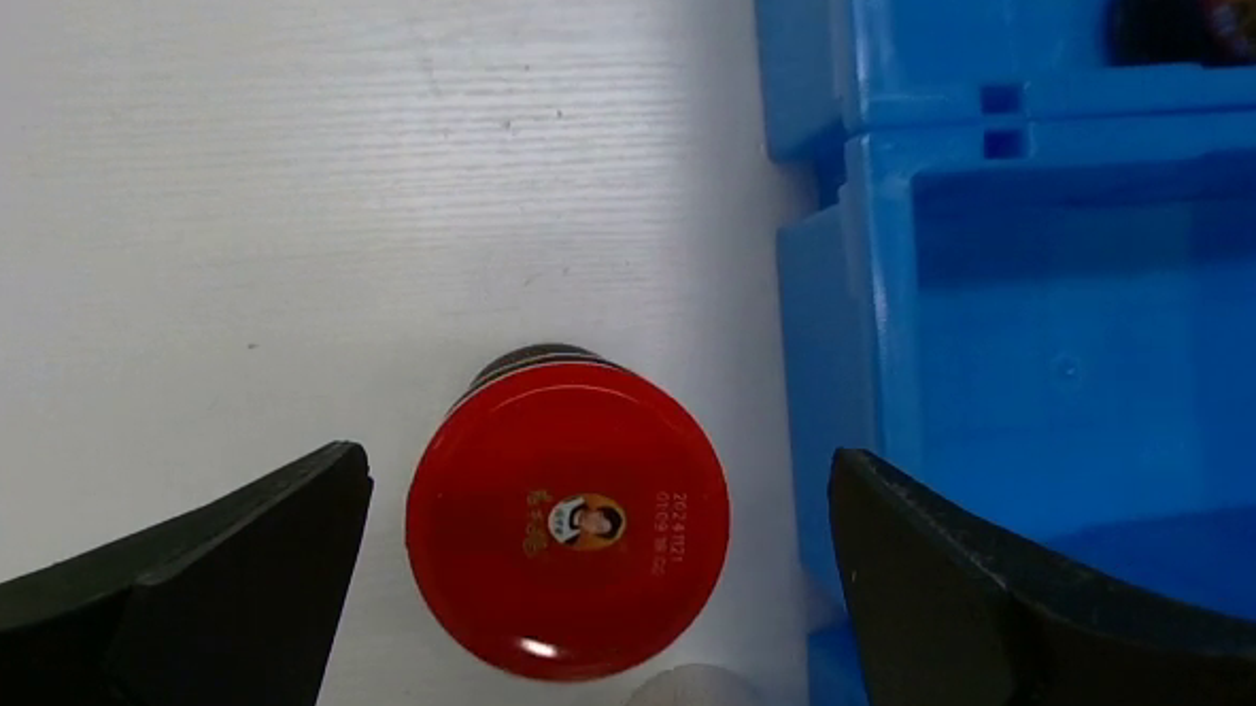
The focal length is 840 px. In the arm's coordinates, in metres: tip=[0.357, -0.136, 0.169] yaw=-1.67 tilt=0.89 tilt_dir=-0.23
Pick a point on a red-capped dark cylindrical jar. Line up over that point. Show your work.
Red-capped dark cylindrical jar: at (566, 524)
Spot straight below the gripper: (583, 455)
Error right in the picture ≈ -0.004 m
Error up in the picture ≈ -0.014 m
Picture right, in the arm's axes = (cos(yaw), sin(yaw)) = (cos(-1.67), sin(-1.67)) = (-0.099, -0.995)
Picture up, in the arm's axes = (-sin(yaw), cos(yaw)) = (0.995, -0.099)
Move = error right * picture right + error up * picture up = -0.004 * (-0.099, -0.995) + (-0.014) * (0.995, -0.099) = (-0.014, 0.005) m
New position = tip + move = (0.357, -0.136) + (-0.014, 0.005) = (0.343, -0.131) m
Length of the move = sqrt((-0.014)^2 + 0.005^2) = 0.015 m
Lined up before moving (within 0.02 m)? 0.015 < 0.02, so yes
